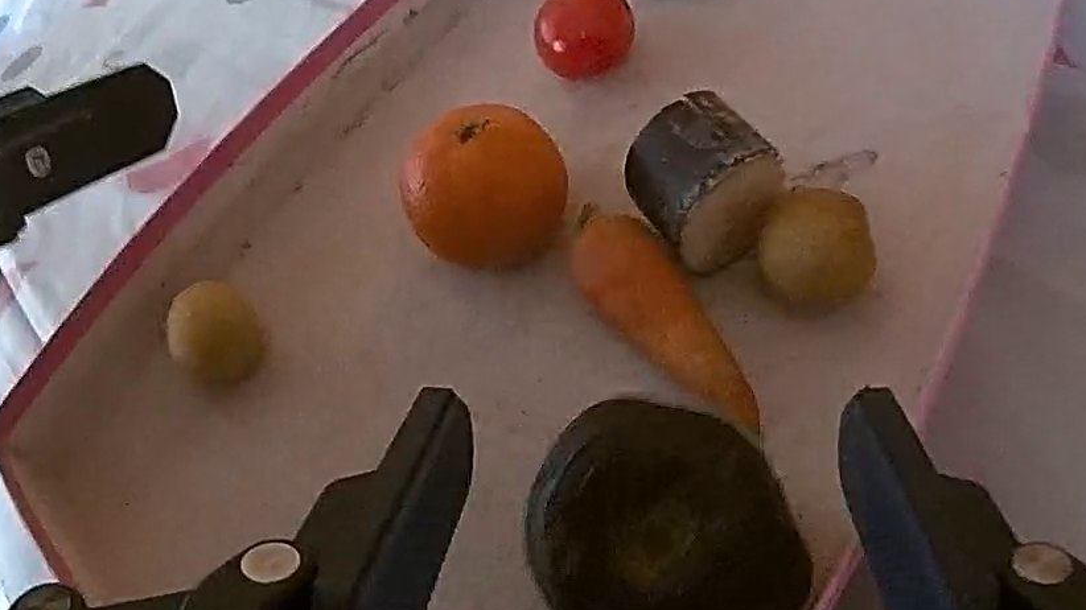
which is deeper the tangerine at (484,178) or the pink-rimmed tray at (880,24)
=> I'd go with the pink-rimmed tray.
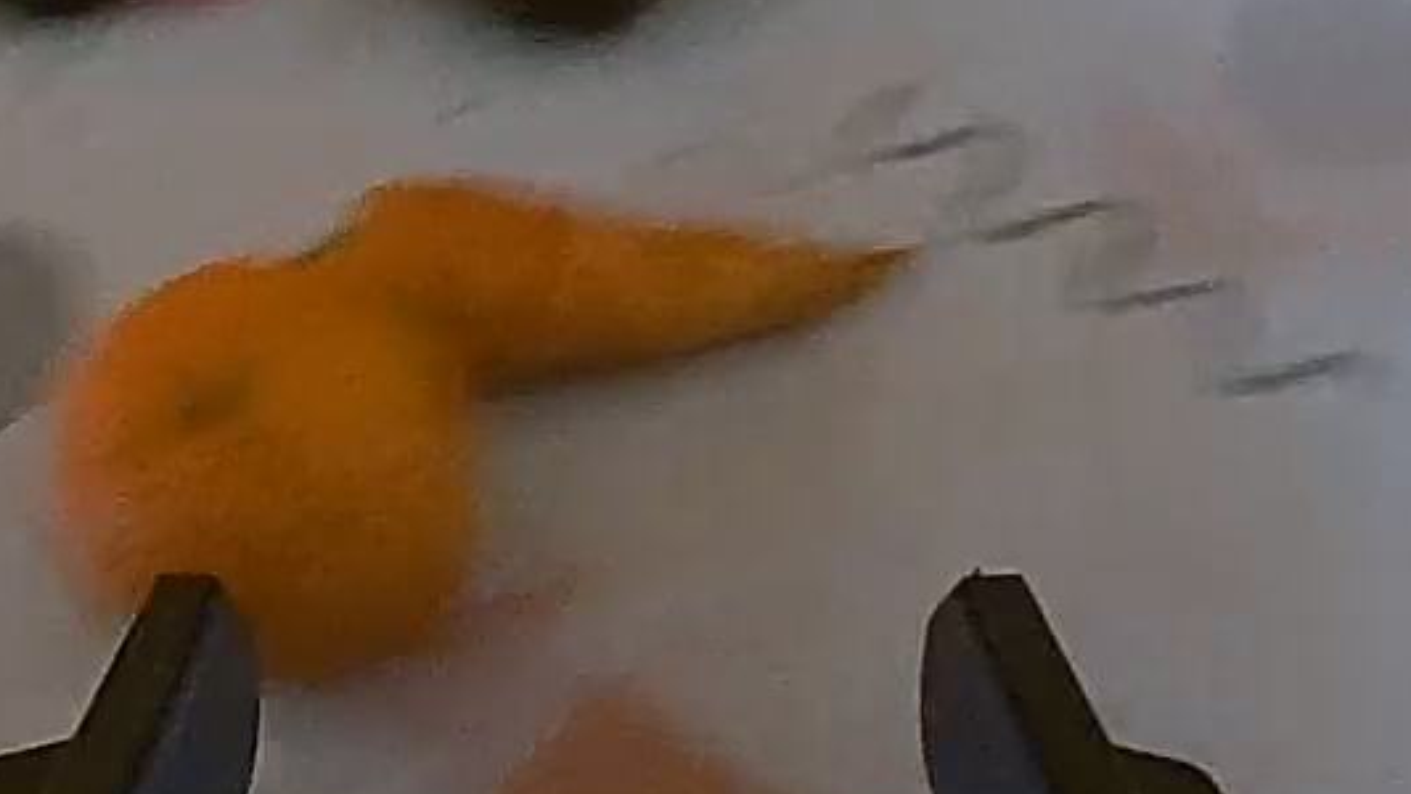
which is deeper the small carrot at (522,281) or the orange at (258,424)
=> I'd go with the small carrot.
